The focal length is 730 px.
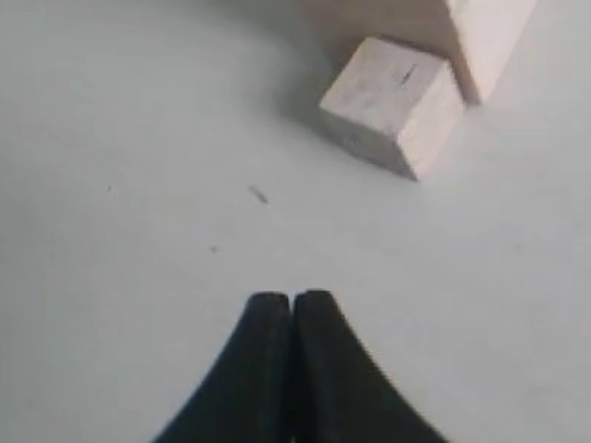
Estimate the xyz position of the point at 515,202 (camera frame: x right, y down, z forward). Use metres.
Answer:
(0.086, -0.008, 0.291)

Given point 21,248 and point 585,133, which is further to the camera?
point 21,248

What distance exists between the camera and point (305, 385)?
96mm

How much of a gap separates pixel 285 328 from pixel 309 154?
0.24 m

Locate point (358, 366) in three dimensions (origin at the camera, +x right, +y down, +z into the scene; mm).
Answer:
(8, 18, 94)

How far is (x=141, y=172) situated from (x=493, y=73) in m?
0.18

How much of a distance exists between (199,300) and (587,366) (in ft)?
0.52

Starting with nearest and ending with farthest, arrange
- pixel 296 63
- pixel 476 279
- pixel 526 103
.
pixel 476 279, pixel 526 103, pixel 296 63

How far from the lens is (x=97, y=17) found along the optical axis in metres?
0.45

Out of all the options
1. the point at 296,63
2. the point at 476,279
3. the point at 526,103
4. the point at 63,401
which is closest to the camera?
the point at 476,279

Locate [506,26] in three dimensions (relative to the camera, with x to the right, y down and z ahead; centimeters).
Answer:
(8.9, -8.2, 30.6)

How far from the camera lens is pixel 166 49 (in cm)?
40.9

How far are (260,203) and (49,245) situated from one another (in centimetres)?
11.7

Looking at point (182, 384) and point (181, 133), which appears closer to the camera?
point (182, 384)

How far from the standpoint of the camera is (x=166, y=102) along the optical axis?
1.280 ft

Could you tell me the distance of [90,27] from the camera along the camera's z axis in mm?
444

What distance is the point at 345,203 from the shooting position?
0.32m

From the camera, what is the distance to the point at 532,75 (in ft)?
1.02

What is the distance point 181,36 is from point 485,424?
0.858ft

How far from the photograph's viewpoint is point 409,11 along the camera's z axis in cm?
27.2

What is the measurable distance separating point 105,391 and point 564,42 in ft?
0.81

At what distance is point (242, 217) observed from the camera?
1.110 feet

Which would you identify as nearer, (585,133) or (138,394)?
(585,133)
